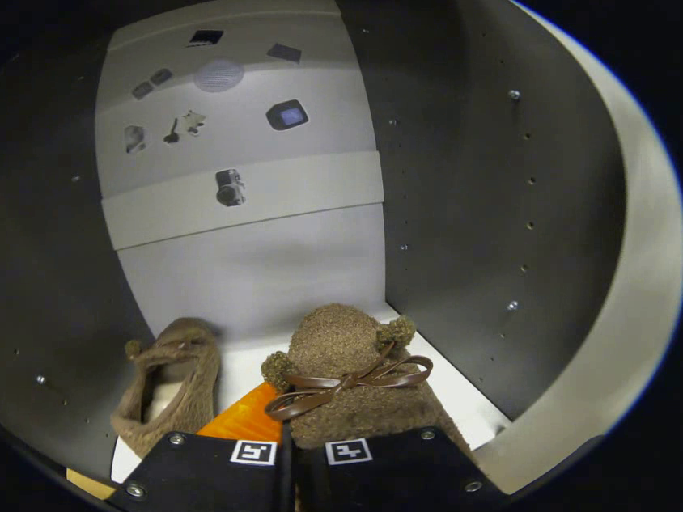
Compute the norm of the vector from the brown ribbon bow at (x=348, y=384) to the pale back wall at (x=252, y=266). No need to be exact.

I'd say 22cm.

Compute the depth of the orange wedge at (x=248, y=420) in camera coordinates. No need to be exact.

Somewhere near 8cm.

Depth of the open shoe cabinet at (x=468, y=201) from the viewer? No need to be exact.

18cm, roughly.

